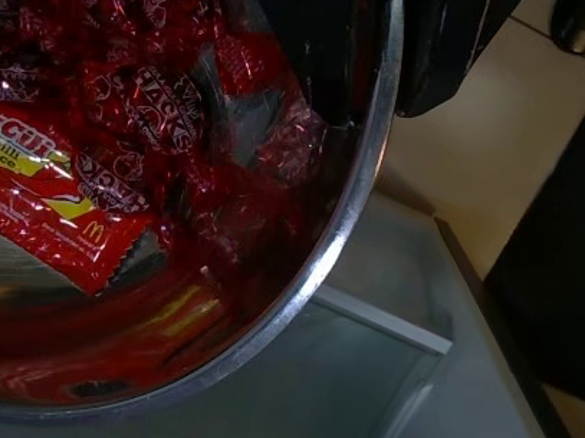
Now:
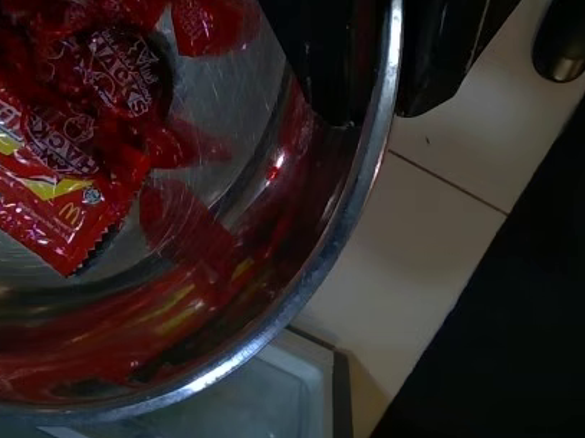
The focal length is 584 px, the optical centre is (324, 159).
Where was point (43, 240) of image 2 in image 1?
moved
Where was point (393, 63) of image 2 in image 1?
moved
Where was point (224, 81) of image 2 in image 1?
moved
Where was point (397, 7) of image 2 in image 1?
moved
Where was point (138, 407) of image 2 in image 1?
on the gripper
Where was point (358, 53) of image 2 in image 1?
on the gripper
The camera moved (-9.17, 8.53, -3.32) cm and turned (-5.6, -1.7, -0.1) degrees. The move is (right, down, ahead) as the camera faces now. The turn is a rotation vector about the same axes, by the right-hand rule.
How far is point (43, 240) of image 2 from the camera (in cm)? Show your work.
Same point in image 1: it moved, so can't triangulate
Depth by eye ≈ 16.0 cm
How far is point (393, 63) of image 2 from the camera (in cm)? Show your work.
Same point in image 1: it moved, so can't triangulate
Depth by eye ≈ 8.0 cm
